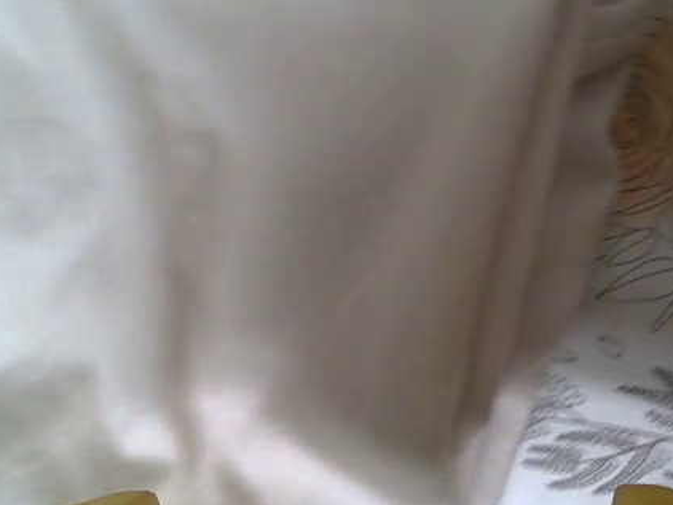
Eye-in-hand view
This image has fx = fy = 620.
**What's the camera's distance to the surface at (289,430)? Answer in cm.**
14.1

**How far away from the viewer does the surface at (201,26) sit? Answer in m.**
0.140

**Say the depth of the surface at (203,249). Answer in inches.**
5.7

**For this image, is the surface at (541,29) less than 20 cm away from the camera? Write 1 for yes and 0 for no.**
1

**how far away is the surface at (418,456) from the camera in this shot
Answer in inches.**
5.2

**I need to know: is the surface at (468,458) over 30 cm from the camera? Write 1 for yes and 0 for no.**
0

